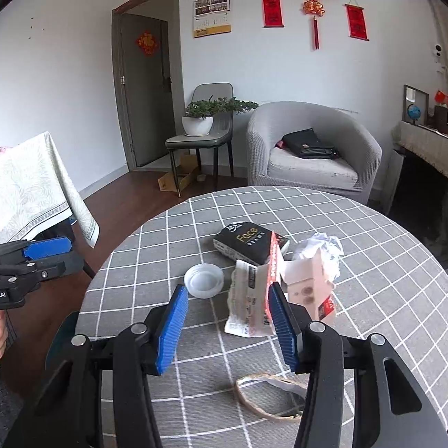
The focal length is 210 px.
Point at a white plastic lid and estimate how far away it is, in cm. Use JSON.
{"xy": [203, 280], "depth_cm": 21.7}
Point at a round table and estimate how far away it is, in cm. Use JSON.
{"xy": [400, 241], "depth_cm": 24.8}
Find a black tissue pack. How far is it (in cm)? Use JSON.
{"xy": [245, 241], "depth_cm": 23.1}
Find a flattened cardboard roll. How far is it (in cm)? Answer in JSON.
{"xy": [270, 396], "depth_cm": 12.0}
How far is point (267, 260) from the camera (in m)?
0.213
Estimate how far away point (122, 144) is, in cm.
205.3
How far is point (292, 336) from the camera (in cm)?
7.2
